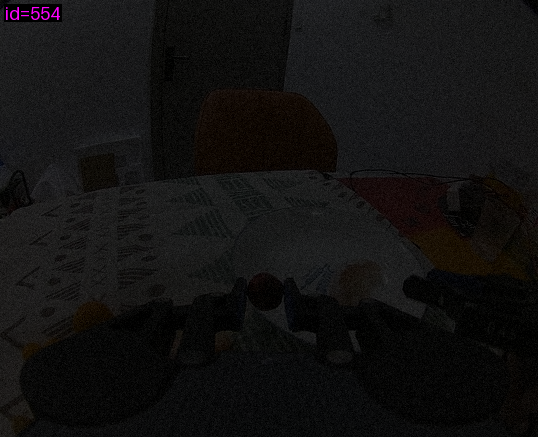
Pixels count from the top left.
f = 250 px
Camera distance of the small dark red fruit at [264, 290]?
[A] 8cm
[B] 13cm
B

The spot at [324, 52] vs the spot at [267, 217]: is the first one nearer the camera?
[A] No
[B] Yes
A

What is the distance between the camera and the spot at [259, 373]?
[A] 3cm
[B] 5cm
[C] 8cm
B

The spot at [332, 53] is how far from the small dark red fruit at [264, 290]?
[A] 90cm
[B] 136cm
B

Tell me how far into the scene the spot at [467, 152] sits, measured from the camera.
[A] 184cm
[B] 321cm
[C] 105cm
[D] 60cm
D

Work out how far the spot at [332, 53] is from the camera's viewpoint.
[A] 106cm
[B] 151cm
A

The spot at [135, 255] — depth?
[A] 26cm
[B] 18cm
A

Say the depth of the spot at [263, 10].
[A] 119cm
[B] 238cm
A

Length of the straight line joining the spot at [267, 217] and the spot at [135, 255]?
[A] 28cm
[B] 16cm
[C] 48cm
B

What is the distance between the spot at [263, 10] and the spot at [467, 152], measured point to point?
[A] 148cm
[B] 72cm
A

